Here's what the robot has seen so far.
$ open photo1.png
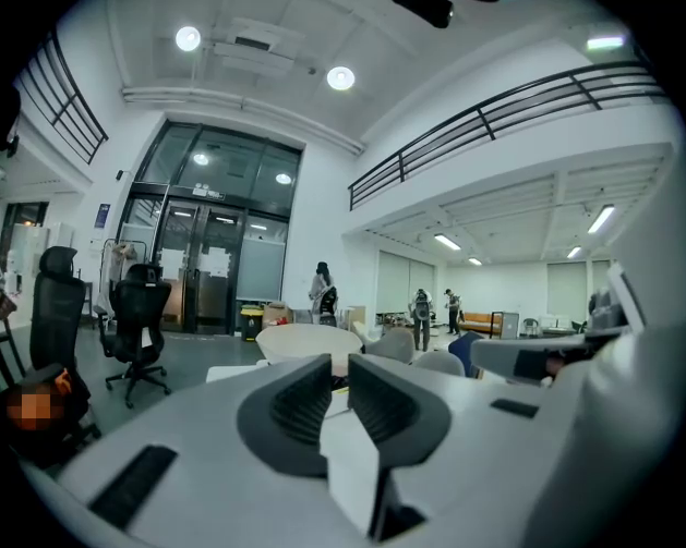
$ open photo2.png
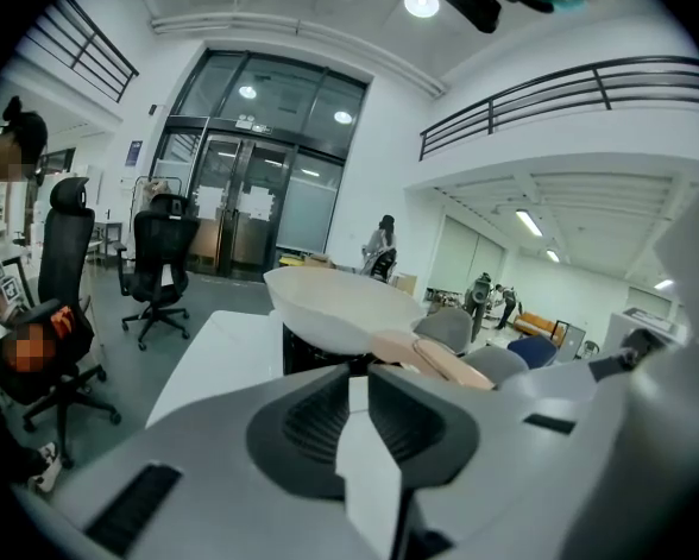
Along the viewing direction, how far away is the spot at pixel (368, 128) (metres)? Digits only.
2.53

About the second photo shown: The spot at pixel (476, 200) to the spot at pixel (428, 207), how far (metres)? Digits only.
0.99

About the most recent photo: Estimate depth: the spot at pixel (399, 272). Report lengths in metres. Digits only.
3.41

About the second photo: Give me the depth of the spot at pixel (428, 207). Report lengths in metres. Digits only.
3.21

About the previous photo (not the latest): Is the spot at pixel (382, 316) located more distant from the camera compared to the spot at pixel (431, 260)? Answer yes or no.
no

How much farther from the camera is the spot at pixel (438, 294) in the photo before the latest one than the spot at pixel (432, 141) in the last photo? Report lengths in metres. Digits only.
3.09

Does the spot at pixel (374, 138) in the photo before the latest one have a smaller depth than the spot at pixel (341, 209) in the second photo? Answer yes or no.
no

